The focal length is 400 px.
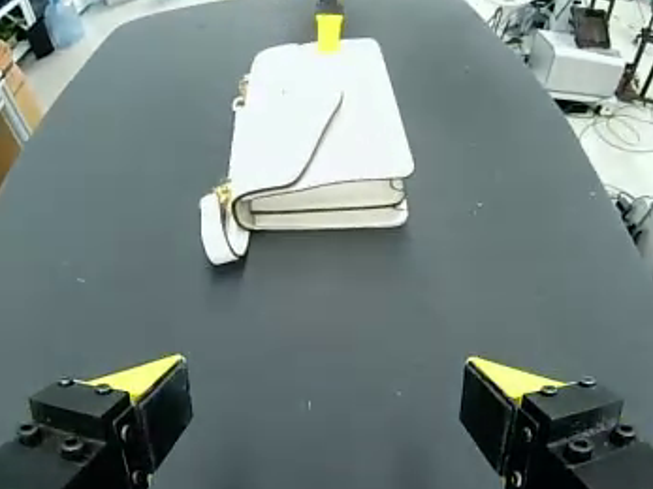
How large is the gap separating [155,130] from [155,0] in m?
3.548

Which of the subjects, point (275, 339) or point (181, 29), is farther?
point (181, 29)

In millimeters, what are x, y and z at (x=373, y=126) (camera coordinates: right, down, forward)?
(38, -93, 306)

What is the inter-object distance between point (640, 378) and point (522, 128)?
29.0 cm

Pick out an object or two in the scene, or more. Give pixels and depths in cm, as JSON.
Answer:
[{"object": "bag", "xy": [317, 126], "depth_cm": 31.0}]

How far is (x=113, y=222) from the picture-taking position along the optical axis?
1.121 ft

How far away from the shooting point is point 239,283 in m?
0.299

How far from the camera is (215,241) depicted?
293 millimetres

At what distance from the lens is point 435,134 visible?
39.1 centimetres

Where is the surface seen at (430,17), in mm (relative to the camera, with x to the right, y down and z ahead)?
(174, -376, 572)

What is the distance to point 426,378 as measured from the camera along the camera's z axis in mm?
249

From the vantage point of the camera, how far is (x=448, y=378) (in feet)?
0.813

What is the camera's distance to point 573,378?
0.236 m

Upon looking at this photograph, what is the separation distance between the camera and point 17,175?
40.2 cm

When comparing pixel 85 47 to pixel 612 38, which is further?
pixel 85 47

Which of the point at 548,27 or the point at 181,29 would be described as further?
the point at 548,27

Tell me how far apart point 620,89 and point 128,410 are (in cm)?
235.9

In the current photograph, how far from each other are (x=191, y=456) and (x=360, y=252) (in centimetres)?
19.5
